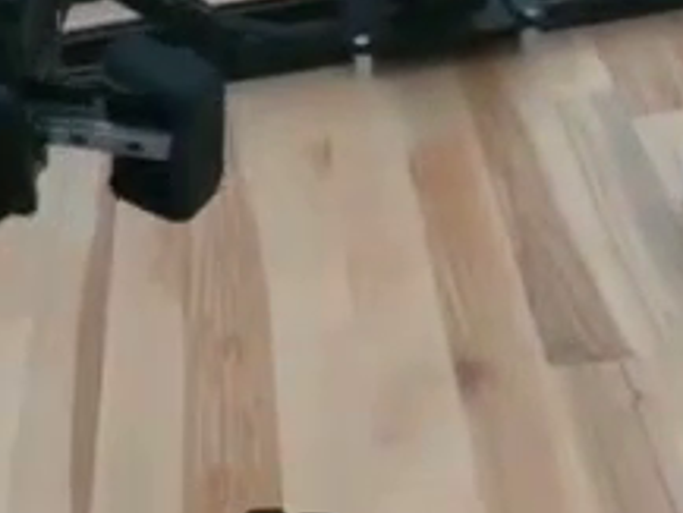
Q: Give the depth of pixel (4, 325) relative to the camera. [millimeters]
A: 559mm
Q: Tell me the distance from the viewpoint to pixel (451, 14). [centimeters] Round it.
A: 70cm
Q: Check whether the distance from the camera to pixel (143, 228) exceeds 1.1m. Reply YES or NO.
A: NO
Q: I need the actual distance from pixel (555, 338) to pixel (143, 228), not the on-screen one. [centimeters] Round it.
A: 25cm
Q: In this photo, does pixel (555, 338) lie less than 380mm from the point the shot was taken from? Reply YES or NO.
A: NO
